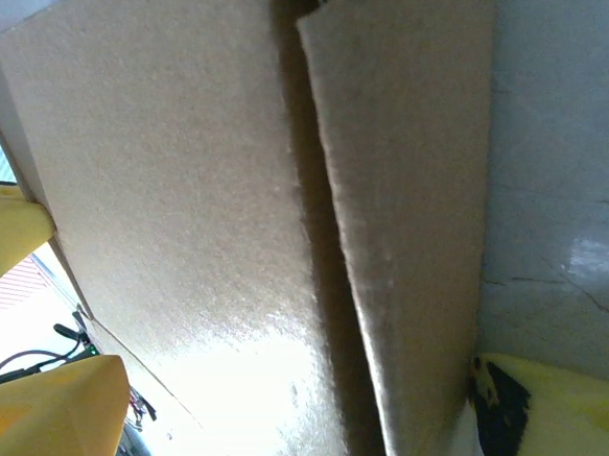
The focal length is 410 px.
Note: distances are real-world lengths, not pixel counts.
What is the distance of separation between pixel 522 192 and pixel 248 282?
58 mm

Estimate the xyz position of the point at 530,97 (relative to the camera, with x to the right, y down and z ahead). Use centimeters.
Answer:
(3.7, -2.1, 6.7)

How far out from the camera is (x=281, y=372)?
0.10 meters

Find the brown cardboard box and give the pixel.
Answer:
(169,177)

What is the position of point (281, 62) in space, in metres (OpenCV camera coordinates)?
(-0.003, -0.024, 0.058)

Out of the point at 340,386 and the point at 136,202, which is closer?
the point at 340,386

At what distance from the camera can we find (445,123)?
6.2 cm

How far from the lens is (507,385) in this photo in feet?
0.26

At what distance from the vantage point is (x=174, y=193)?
9.7 cm

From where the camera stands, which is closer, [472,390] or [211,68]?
[211,68]

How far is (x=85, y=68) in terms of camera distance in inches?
3.92

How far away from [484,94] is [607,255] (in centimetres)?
3.4

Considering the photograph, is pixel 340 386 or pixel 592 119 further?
pixel 340 386

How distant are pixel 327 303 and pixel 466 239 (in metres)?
0.03

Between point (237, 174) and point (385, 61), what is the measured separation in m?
0.04

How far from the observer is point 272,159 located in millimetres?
68

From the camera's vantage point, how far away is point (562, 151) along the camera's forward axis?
2.65 inches

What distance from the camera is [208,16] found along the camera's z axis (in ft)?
0.20
